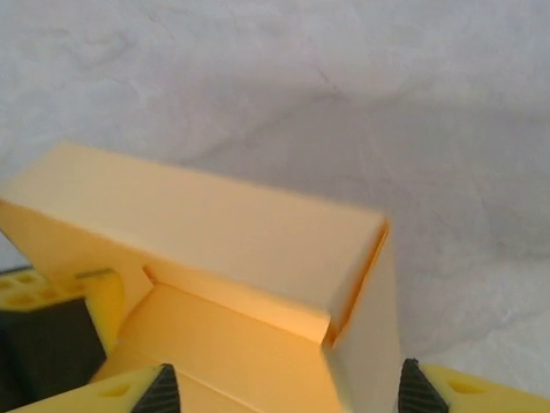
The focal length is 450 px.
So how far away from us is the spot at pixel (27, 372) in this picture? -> 0.180 m
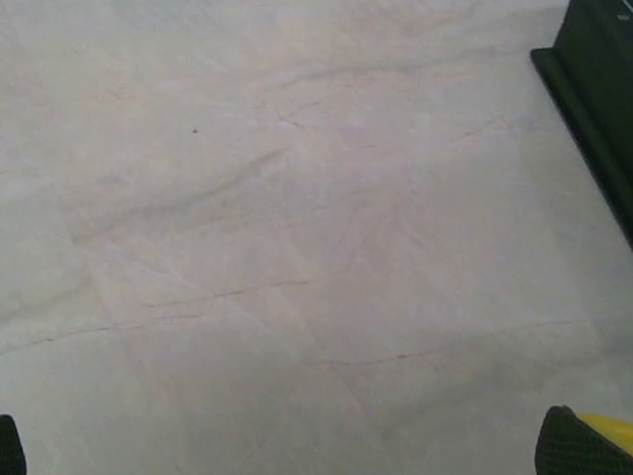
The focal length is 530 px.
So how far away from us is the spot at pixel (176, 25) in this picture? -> 0.305 m
